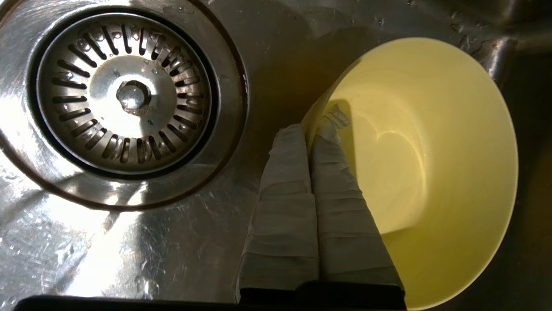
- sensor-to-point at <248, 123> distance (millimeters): 189
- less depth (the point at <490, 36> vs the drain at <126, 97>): drain at <126, 97>
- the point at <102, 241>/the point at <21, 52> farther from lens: point at <102, 241>
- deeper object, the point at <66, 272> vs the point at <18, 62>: point at <66, 272>
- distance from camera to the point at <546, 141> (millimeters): 200
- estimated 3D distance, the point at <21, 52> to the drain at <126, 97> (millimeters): 49
